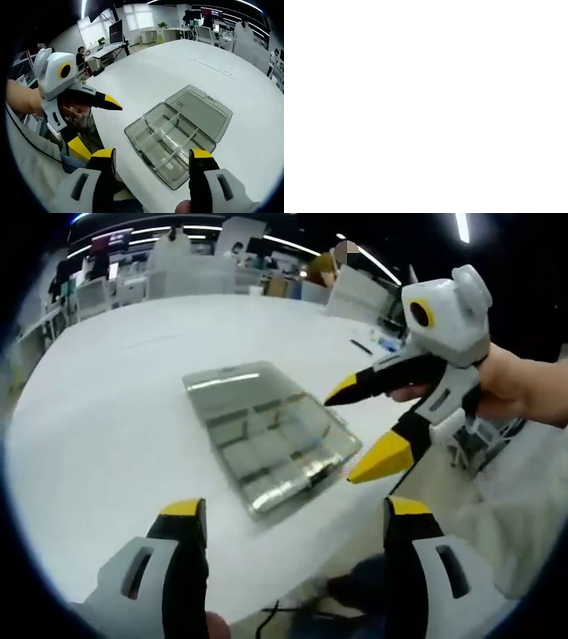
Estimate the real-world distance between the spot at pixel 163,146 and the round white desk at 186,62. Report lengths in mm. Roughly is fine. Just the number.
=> 449
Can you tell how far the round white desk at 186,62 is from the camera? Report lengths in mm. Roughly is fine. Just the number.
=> 442
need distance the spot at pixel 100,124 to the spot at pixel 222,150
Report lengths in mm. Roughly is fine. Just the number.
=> 369
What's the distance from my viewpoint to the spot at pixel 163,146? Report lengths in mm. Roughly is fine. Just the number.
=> 202
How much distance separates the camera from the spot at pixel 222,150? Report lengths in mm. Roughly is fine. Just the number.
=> 155
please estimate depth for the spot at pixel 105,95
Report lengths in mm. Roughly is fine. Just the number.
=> 183
